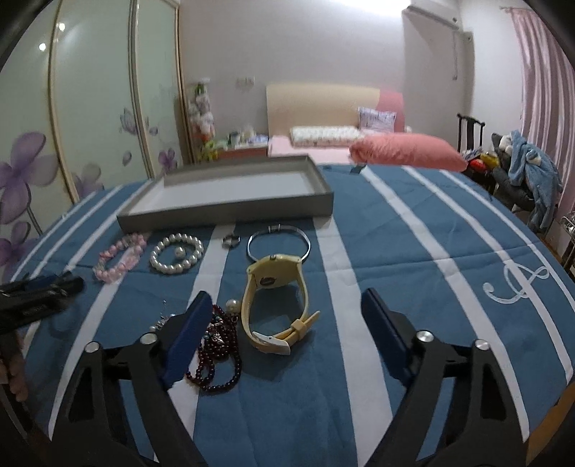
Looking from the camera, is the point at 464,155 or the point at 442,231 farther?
the point at 464,155

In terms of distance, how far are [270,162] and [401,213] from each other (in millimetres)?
277

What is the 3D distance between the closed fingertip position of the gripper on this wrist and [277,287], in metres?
0.069

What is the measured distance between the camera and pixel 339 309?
0.172m

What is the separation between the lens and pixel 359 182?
0.394m

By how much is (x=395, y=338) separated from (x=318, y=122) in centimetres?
227.2

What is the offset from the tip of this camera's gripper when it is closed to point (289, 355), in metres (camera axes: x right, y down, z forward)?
(0.001, 0.051, 0.012)

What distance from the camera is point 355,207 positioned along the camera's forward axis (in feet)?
1.024

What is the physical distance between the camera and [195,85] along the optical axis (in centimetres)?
170.2

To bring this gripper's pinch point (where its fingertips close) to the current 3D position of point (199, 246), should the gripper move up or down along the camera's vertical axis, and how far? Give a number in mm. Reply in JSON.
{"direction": "up", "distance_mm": 21}

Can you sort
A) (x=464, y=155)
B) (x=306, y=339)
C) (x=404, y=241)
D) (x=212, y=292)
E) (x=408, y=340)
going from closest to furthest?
1. (x=408, y=340)
2. (x=306, y=339)
3. (x=212, y=292)
4. (x=404, y=241)
5. (x=464, y=155)

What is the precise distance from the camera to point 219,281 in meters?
0.205

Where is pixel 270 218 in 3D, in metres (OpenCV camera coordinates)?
(-0.022, -0.019, 0.289)

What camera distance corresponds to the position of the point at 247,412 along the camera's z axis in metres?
0.105

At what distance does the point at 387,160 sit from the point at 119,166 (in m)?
1.606

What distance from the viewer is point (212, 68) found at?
5.525 feet

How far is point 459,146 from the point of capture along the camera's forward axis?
1.751 meters

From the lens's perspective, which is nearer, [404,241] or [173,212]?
[404,241]

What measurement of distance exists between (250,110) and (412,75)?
1.877m

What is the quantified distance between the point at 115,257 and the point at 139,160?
1451mm

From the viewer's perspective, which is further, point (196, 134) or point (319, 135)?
point (196, 134)

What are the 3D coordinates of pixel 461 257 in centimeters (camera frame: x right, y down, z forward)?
(21.2, 2.9, 20.9)

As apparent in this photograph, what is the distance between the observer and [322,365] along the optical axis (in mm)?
133

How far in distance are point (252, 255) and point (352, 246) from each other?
4.31 inches

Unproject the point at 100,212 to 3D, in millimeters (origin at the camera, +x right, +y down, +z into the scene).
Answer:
(-425, -47, 369)

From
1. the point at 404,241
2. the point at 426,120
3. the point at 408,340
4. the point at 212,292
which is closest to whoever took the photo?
the point at 408,340

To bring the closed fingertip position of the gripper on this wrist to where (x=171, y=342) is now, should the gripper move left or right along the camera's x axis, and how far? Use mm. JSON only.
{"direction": "left", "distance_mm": 43}
